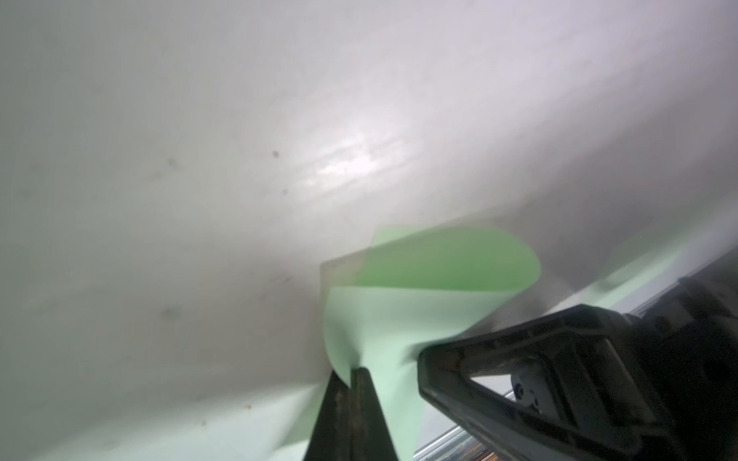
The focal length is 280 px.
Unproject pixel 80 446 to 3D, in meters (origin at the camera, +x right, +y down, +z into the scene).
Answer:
(-0.069, 0.048, 0.063)

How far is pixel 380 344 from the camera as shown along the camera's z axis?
9.4cm

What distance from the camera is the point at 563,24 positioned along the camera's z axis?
49 mm

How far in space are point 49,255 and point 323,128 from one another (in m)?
0.042

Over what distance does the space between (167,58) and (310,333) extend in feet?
0.213

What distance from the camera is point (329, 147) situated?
4.5cm

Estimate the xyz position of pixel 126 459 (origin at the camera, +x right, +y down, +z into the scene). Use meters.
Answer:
(-0.067, 0.059, 0.074)

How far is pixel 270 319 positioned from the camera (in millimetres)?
66

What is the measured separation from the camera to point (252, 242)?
50mm

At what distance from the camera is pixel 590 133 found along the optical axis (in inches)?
2.81

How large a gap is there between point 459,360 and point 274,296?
0.308ft

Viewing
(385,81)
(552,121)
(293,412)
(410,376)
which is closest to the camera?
(385,81)

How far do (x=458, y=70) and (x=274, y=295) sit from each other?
0.180ft

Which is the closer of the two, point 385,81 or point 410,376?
point 385,81

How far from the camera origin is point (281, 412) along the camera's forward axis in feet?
0.321

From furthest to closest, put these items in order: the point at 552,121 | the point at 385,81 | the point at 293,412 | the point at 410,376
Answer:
1. the point at 410,376
2. the point at 293,412
3. the point at 552,121
4. the point at 385,81

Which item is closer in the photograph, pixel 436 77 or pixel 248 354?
pixel 436 77

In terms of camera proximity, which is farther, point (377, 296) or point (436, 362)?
point (436, 362)

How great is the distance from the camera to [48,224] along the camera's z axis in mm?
34

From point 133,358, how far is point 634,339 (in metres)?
0.178

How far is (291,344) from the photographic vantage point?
76mm

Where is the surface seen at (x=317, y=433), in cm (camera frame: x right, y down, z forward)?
(-1.2, 4.5, 6.6)

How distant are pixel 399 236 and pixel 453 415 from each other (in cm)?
9.2
